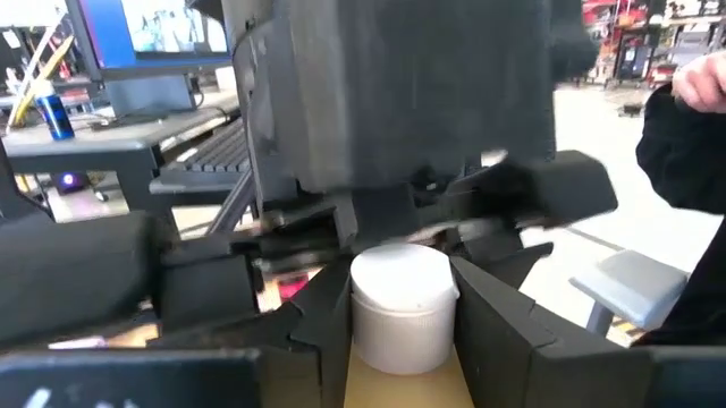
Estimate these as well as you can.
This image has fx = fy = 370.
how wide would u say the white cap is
I'd say 2.4 cm.

